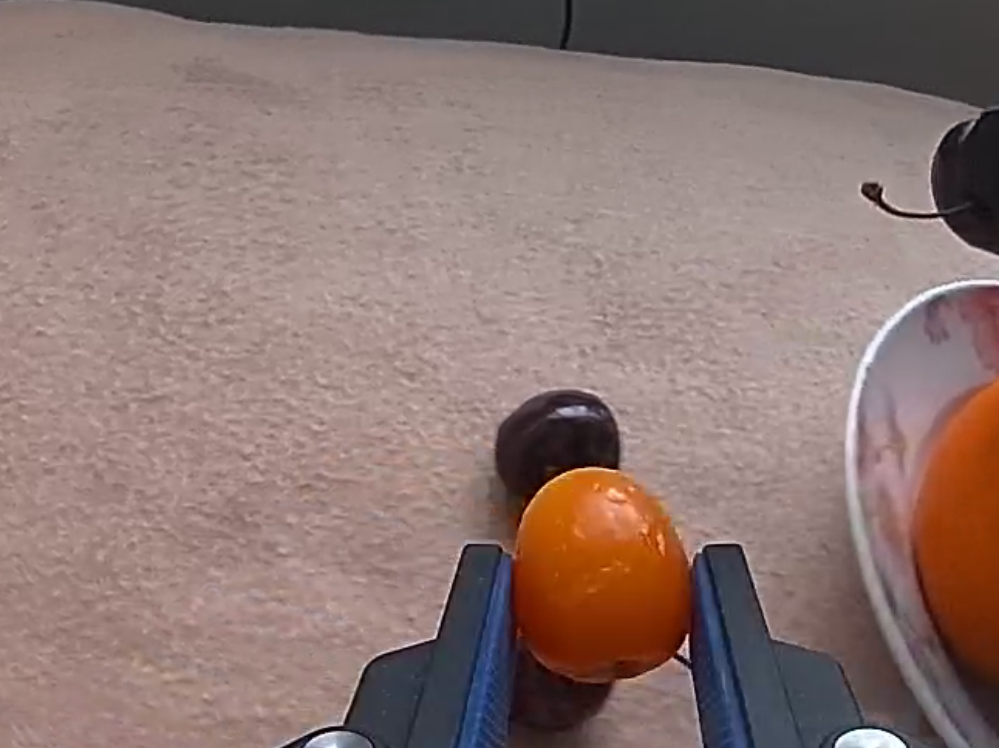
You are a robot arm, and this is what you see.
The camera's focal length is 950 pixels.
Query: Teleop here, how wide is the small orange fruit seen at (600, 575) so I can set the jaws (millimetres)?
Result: 22 millimeters
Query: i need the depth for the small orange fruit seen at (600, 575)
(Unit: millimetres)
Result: 114 millimeters
